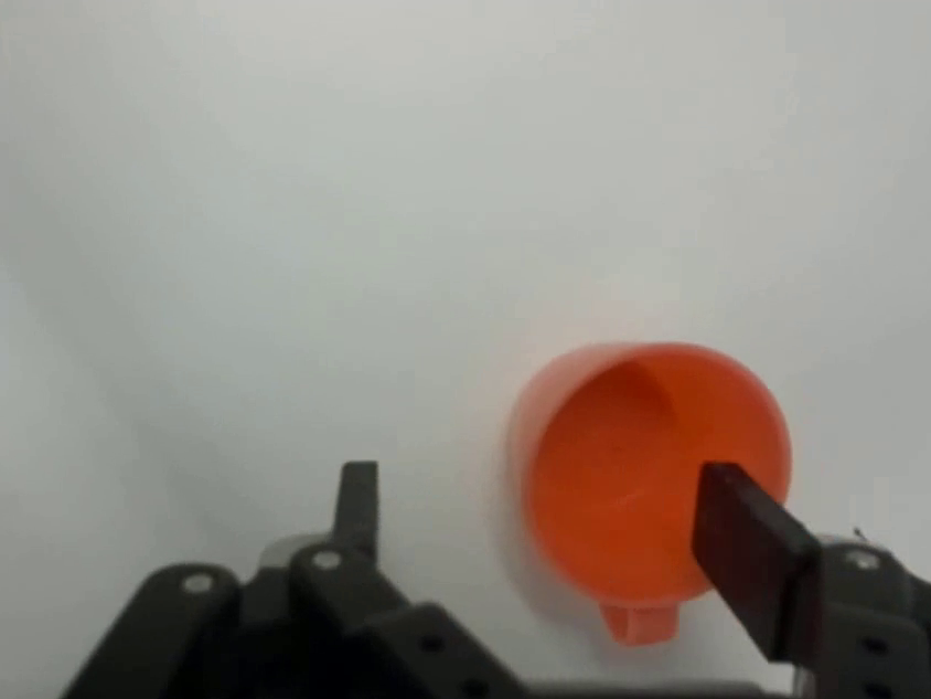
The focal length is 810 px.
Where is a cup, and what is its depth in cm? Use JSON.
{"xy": [628, 486], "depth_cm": 21.4}
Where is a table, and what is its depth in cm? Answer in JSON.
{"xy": [359, 178], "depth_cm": 19.2}
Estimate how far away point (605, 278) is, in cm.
20.3
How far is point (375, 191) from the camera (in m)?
0.193
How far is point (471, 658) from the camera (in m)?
0.093
